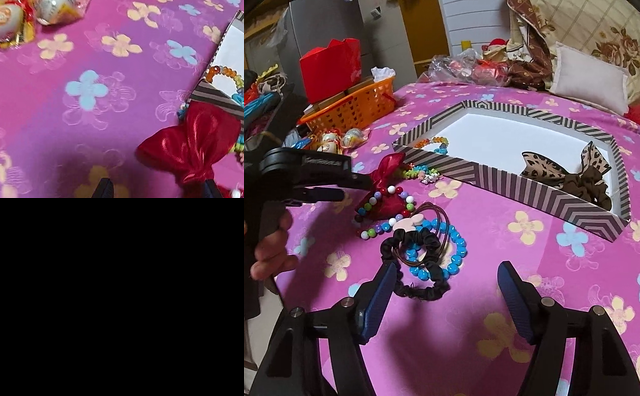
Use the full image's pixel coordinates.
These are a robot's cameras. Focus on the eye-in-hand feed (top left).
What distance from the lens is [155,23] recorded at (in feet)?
0.81

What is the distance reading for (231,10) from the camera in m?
0.35

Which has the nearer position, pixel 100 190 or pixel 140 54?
pixel 100 190

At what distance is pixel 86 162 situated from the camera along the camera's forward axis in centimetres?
13.8

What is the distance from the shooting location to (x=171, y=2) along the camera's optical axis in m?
0.30

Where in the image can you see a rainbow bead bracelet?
(229,78)

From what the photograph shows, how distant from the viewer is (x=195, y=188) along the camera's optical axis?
13.5cm

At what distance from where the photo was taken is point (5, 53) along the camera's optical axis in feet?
0.63

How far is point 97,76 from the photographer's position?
0.18m

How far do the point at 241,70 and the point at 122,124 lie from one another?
17.9 centimetres

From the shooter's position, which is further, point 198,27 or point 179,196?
point 198,27

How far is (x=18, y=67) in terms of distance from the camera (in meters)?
0.18

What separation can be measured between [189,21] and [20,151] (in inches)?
10.80

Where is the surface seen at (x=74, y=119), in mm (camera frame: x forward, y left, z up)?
(157, 39, -16)

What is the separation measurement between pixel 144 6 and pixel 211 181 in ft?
0.77

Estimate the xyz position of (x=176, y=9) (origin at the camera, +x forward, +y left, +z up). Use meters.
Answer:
(0.290, -0.082, 0.151)

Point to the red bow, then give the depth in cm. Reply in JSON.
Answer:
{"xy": [191, 145], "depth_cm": 13.1}

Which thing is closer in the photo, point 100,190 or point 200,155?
point 100,190

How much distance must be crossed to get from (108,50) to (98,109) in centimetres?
7.4
